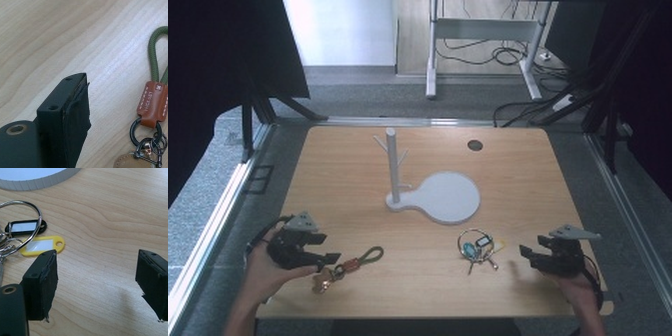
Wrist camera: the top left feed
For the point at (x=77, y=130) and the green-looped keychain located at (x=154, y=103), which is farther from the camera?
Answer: The green-looped keychain located at (x=154, y=103)
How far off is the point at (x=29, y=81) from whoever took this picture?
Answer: 21.4 cm
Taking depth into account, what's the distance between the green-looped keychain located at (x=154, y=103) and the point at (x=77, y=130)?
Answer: 10.6 cm
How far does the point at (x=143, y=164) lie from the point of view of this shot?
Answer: 16.5 cm
